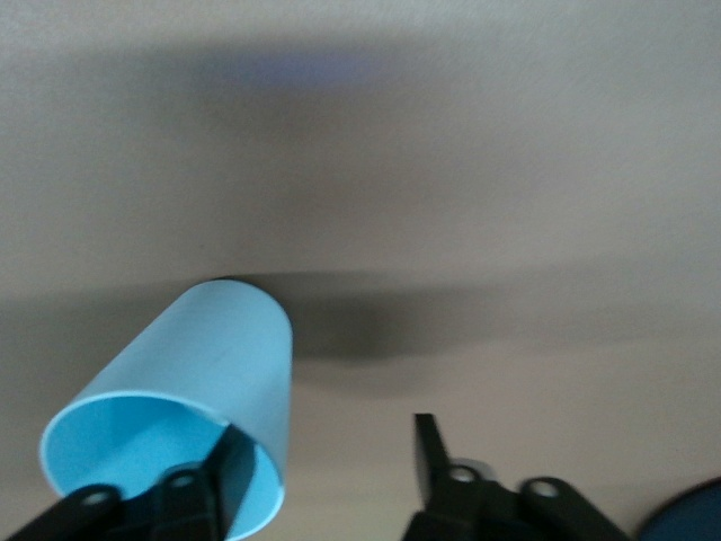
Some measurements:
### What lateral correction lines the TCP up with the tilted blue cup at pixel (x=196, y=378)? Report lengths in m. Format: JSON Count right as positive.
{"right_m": -0.040}

